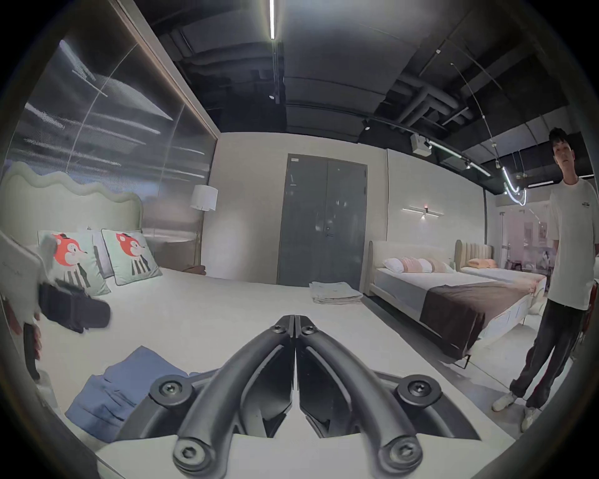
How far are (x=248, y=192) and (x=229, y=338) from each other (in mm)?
2656

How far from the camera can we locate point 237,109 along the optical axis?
280.2 centimetres

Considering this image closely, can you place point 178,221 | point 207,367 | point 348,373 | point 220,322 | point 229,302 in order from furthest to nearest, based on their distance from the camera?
point 178,221
point 229,302
point 220,322
point 207,367
point 348,373

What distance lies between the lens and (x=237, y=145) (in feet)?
9.237

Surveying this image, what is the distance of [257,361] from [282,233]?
2820 mm

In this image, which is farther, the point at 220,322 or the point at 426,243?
the point at 426,243

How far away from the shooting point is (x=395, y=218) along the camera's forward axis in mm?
2946

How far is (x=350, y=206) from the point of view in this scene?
9.598 feet

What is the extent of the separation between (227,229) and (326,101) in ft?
8.236

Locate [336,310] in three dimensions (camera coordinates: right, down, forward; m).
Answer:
(0.194, 0.370, 0.882)

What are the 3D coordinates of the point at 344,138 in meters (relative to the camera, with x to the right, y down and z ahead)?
(0.830, -1.865, 2.837)

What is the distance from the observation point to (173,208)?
192.5 cm

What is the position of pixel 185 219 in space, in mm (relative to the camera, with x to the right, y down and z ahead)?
(-1668, -304, 2247)

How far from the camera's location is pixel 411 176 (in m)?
2.963

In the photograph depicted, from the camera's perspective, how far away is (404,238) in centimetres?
295.5

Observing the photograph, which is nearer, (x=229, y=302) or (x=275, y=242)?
(x=229, y=302)

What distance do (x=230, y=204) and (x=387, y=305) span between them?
9.656 feet

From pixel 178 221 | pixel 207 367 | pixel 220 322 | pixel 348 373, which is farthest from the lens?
pixel 178 221

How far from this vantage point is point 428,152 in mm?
2815

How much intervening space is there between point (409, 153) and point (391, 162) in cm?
63.5

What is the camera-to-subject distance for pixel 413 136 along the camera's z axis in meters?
2.888

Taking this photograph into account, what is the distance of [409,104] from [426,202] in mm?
1974

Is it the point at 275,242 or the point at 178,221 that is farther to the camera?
the point at 275,242
